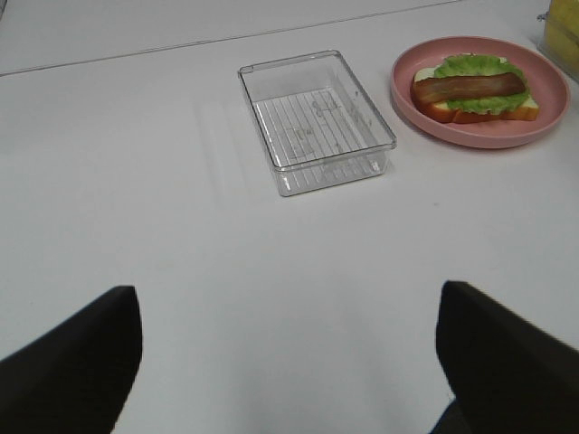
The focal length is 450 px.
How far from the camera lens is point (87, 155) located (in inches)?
20.77

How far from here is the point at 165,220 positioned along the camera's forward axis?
1.512 ft

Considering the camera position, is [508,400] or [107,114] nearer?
[508,400]

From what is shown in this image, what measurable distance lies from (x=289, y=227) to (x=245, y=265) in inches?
2.41

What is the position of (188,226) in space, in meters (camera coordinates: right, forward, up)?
(-0.101, 0.455, -0.030)

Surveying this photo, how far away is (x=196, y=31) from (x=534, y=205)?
54.4 centimetres

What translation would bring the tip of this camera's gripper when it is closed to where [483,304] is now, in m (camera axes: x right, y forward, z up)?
(0.045, -0.018, 0.007)

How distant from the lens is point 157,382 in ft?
1.155

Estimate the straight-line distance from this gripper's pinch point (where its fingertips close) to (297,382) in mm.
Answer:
255

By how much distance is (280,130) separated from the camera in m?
0.549

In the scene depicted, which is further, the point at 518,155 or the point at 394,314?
the point at 518,155

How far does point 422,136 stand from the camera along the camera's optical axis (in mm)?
537

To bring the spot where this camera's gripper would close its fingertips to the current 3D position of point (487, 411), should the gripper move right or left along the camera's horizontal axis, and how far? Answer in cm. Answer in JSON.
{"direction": "right", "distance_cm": 4.3}

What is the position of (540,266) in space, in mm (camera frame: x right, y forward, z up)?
(231, 413, -64)

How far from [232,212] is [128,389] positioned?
0.356 meters

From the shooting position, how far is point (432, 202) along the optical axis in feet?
1.533

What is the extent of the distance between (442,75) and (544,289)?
290 millimetres

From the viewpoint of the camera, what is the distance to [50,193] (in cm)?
49.0

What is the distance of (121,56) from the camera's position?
67.0 centimetres

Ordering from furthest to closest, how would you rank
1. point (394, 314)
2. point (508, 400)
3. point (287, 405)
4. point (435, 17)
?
point (435, 17) → point (394, 314) → point (287, 405) → point (508, 400)

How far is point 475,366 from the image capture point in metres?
0.101

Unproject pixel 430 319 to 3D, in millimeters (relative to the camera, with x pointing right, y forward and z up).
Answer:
(121, 381, -104)

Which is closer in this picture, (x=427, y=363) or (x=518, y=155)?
(x=427, y=363)

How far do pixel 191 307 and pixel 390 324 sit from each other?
173 millimetres

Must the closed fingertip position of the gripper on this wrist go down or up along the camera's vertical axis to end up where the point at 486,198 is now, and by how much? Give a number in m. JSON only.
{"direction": "up", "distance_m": 0.030}

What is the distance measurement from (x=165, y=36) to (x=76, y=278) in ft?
1.433

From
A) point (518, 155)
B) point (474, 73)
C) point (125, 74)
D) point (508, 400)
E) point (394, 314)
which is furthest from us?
point (125, 74)
